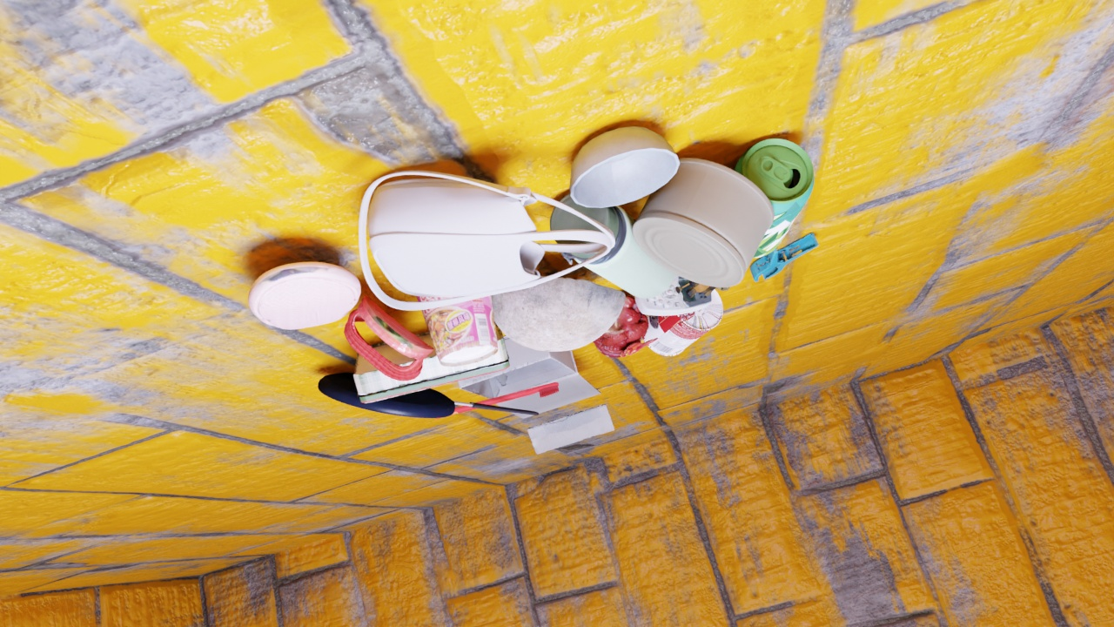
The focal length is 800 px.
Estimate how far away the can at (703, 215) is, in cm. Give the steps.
Edge pixels: (649, 197), (755, 252)
Real size parallel to the image plane ~ 12.4 cm
Apparent size = sqrt((755 - 649)**2 + (252 - 197)**2) = 119 px
Distance = focal length * real size / apparent size = 800 * 12.4 / 119 = 83.4 cm
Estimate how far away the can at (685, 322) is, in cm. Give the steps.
Edge pixels: (645, 341), (723, 308)
Real size parallel to the image plane ~ 13.4 cm
Apparent size = sqrt((723 - 645)**2 + (341 - 308)**2) = 85 px
Distance = focal length * real size / apparent size = 800 * 13.4 / 85 = 126.1 cm
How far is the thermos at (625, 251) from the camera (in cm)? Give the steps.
Edge pixels: (565, 196), (656, 296)
Real size parallel to the image plane ~ 15.4 cm
Apparent size = sqrt((656 - 565)**2 + (296 - 196)**2) = 135 px
Distance = focal length * real size / apparent size = 800 * 15.4 / 135 = 91.3 cm
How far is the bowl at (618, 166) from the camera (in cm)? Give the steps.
Edge pixels: (569, 191), (678, 157)
Real size parallel to the image plane ~ 10.8 cm
Apparent size = sqrt((678 - 569)**2 + (191 - 157)**2) = 114 px
Distance = focal length * real size / apparent size = 800 * 10.8 / 114 = 75.8 cm
